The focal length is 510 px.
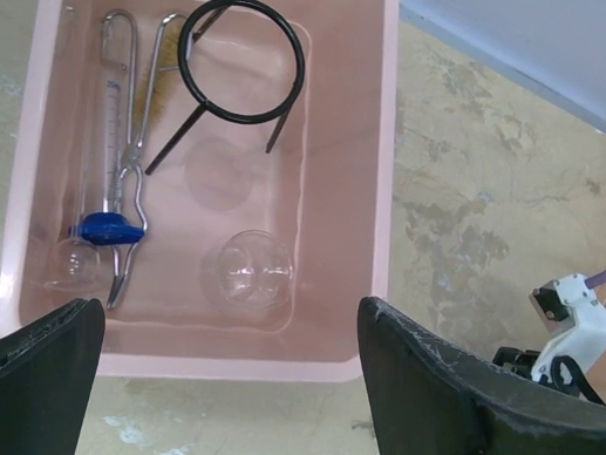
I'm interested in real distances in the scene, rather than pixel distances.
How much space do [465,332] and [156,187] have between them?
1.078ft

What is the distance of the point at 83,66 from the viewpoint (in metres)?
0.355

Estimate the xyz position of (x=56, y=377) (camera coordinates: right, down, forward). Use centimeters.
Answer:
(-5.5, 3.4, 10.8)

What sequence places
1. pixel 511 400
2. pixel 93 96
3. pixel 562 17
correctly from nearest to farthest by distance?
pixel 511 400, pixel 93 96, pixel 562 17

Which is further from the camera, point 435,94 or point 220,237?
point 435,94

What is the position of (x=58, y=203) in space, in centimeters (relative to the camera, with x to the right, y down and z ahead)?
(-15.8, -1.6, 31.1)

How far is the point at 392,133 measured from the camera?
323mm

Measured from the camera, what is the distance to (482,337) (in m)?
0.518

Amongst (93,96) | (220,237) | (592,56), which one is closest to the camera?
(93,96)

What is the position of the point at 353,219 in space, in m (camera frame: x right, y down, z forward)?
(0.032, -0.005, 0.336)

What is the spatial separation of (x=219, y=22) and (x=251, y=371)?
11.84 inches

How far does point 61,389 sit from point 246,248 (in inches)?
12.40

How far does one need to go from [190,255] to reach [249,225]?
0.185ft

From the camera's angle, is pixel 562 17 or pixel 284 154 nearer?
pixel 284 154

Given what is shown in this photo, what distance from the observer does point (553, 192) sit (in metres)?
0.577

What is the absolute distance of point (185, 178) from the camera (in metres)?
0.410

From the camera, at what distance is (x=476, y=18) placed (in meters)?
0.524

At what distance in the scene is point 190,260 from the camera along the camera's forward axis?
40.5 centimetres

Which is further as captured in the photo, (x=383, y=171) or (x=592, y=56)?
(x=592, y=56)

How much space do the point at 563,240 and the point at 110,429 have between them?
0.494m

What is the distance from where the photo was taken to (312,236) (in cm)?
39.3

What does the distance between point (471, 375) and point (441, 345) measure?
0.017 metres

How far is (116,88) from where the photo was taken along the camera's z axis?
371 mm
